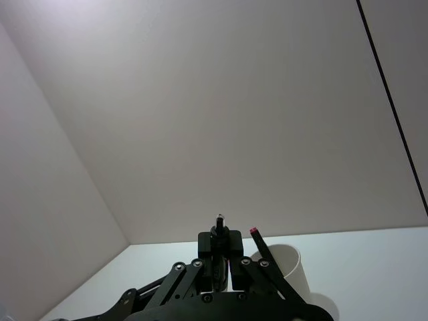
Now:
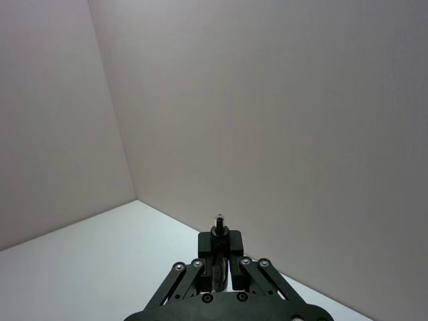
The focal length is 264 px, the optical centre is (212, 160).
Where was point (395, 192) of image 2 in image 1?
[330, 141]
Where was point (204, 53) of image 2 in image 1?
[172, 97]
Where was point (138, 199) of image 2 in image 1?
[131, 244]
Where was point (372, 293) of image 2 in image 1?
[344, 214]
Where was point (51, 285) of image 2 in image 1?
out of view
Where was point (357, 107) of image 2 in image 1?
[291, 99]
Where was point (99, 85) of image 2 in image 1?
[69, 153]
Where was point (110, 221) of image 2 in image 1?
[116, 270]
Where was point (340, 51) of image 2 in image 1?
[269, 70]
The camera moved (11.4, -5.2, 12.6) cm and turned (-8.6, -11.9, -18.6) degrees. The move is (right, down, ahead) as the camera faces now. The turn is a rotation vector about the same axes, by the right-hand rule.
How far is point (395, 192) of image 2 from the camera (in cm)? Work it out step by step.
In image 1: (330, 141)
Lens distortion: small
Corrected for the turn = (330, 141) rotated by (8.6, 11.9, 18.6) degrees = (412, 150)
Parallax in y = 150 - 192 = -42 px
Pixels from centre = 150 - 160 = -10 px
Depth = (focal length * move down - pixels from centre * move ahead) / parallax = (264 * (-5.2) - (-10) * 12.6) / (-42) = (-1372.8 - (-126)) / (-42) = -1246.8 / (-42) = 29.7 cm
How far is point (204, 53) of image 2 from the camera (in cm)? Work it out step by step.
In image 1: (172, 97)
Lens distortion: small
Corrected for the turn = (172, 97) rotated by (8.6, 11.9, 18.6) degrees = (256, 53)
Parallax in x = 256 - 204 = 52 px
Pixels from centre = 256 - 212 = 44 px
Depth = (focal length * move right - pixels from centre * move ahead) / parallax = (264 * 11.4 - 44 * 12.6) / 52 = (3009.6 - 554.4) / 52 = 2455.2 / 52 = 47.2 cm
